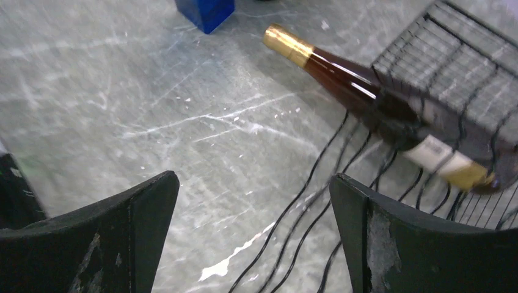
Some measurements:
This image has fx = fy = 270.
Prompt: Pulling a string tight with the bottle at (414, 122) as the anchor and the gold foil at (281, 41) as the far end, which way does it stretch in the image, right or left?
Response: left

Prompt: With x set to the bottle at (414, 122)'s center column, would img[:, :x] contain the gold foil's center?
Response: yes

